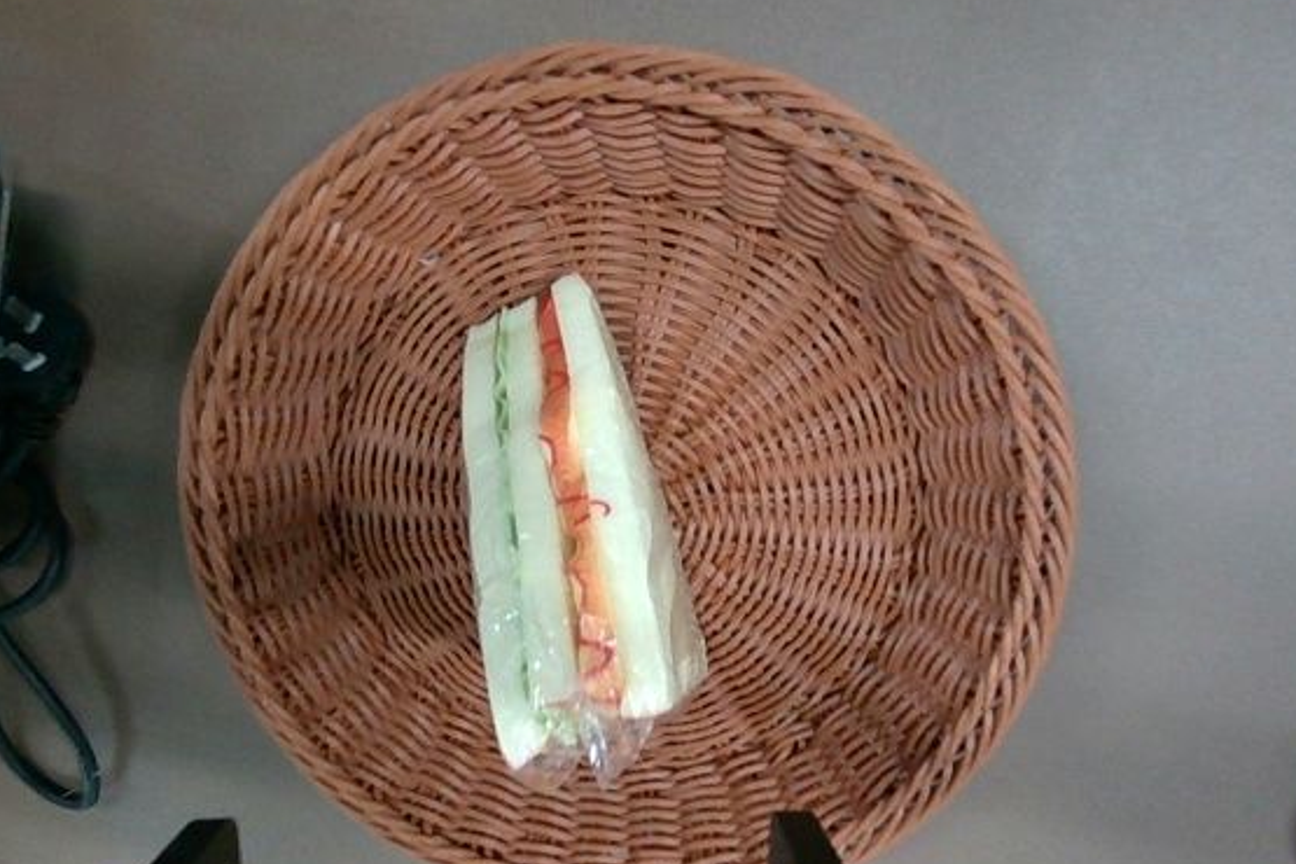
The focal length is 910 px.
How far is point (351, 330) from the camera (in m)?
0.323
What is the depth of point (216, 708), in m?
0.402
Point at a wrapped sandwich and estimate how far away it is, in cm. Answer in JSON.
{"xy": [570, 559], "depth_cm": 25.2}
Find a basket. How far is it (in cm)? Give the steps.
Pixel: (895, 430)
Opposite edges: (216, 629), (1043, 326)
Span in the image = sqrt((1043 - 216)**2 + (629 - 326)**2) = 881 px
Actual span ~ 29.1 cm
Depth = focal length * actual span / span in the image = 910 * 29.1 / 881 = 30.1 cm
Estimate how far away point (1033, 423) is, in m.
0.265
